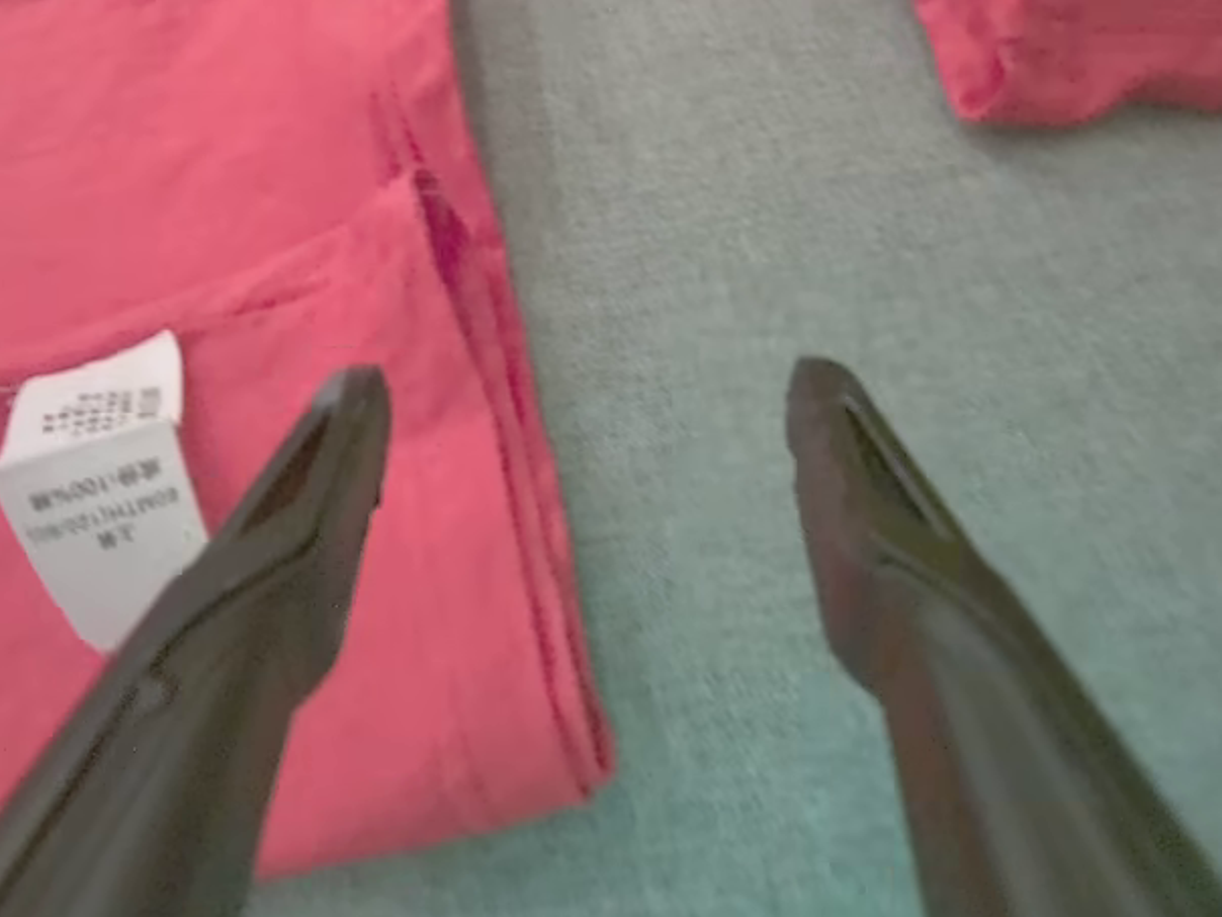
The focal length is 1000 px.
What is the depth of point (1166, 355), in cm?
15.9
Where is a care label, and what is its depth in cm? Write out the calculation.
Location: (98, 494)
Edge pixels: (32, 562), (198, 512)
Size in pixels = √((198 - 32)² + (562 - 512)²) = 173 px
Actual size ≈ 2.5 cm
Distance from the camera = focal length · actual size / size in pixels = 1000 · 2.5 / 173 = 14.5 cm
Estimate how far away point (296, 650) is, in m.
0.079
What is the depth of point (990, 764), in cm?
6.5
